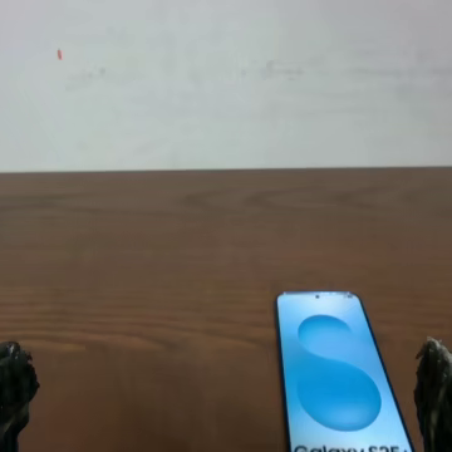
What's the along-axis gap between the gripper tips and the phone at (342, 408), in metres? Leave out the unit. 0.119
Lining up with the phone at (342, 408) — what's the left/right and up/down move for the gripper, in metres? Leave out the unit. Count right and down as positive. (0.076, 0.156)
